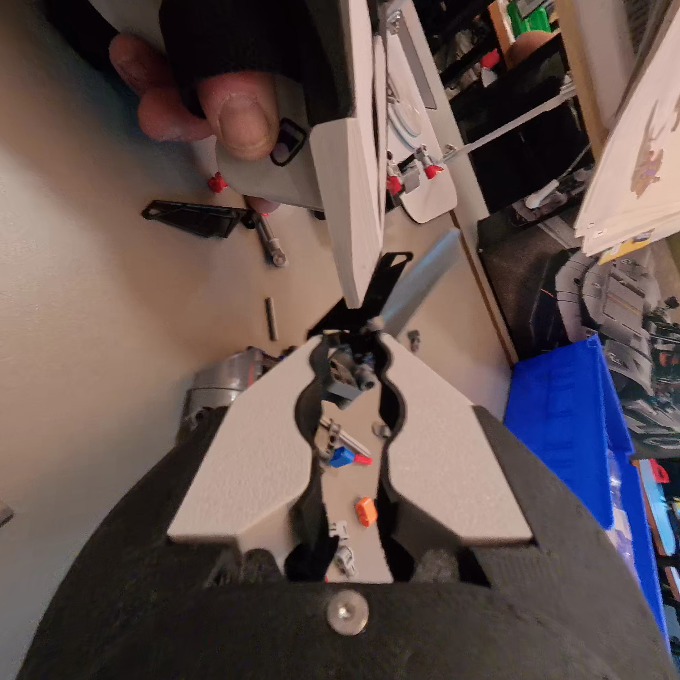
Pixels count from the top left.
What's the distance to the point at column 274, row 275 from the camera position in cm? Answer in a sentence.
The point at column 274, row 275 is at a depth of 20.4 centimetres.

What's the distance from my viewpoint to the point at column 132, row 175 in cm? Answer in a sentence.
The depth of the point at column 132, row 175 is 16.0 centimetres.

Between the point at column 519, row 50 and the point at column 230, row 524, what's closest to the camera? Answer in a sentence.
Between the point at column 519, row 50 and the point at column 230, row 524, the one closer to the camera is the point at column 230, row 524.

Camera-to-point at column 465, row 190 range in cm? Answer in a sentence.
From where the picture was taken, the point at column 465, row 190 is about 51.4 centimetres away.

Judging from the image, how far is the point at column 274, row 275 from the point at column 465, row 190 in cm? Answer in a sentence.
The real-world distance between the point at column 274, row 275 and the point at column 465, row 190 is approximately 41.7 centimetres.

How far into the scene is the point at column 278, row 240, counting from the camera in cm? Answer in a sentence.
Measured from the camera, the point at column 278, row 240 is 21.4 centimetres away.

